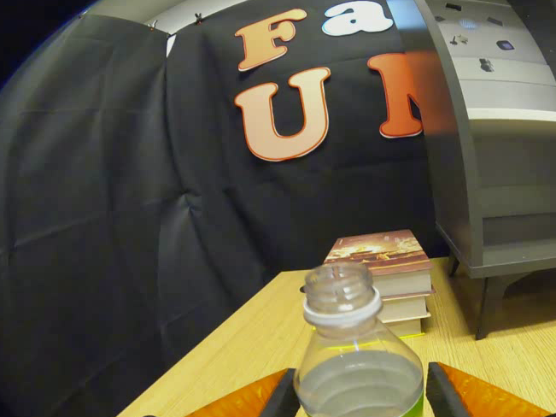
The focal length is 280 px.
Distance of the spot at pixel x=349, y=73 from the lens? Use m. Maybe 0.682 m.
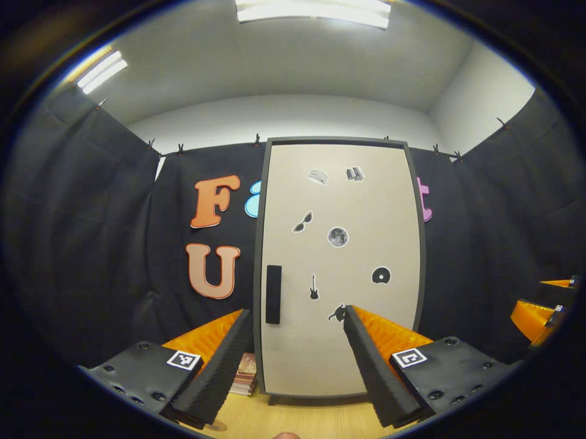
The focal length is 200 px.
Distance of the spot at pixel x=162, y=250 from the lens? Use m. Maybe 0.915 m.
